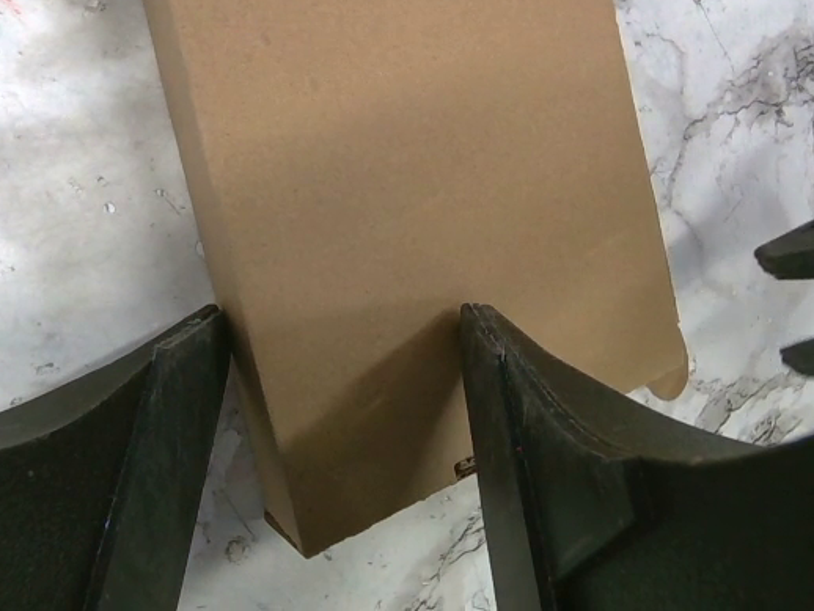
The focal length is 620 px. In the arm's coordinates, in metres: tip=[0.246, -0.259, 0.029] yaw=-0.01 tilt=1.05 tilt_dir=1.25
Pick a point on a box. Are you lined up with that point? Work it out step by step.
Box: pixel (387, 36)
Going straight down, the gripper lands at: (343, 318)
Error right in the picture ~ 0.005 m
Error up in the picture ~ 0.066 m
Picture right, in the arm's axes = (cos(yaw), sin(yaw)) = (cos(-0.01), sin(-0.01)) = (1.000, -0.010)
Picture up, in the arm's axes = (-sin(yaw), cos(yaw)) = (0.010, 1.000)
Move = error right * picture right + error up * picture up = 0.005 * (1.000, -0.010) + 0.066 * (0.010, 1.000) = (0.006, 0.066) m
Target = tip + move = (0.246, -0.259) + (0.006, 0.066) = (0.252, -0.193) m
Distance to move = sqrt(0.006**2 + 0.066**2) = 0.066 m
Lined up (within 0.02 m)? 0.066 >= 0.02, so no
